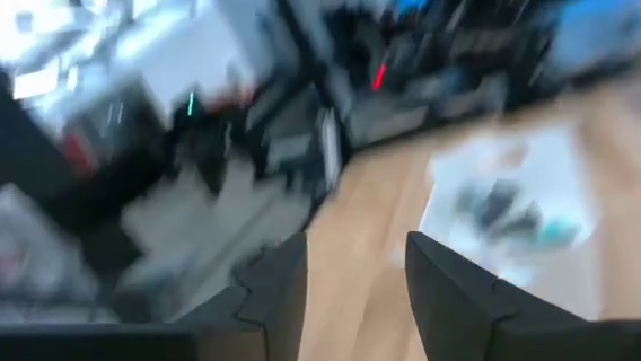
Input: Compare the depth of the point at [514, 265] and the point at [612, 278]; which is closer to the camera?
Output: The point at [612, 278]
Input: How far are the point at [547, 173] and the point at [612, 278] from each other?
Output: About 14.2 cm
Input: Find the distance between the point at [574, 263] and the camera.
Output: About 28.4 cm
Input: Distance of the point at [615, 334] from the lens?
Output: About 3.8 cm
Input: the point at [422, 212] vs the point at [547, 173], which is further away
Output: The point at [422, 212]
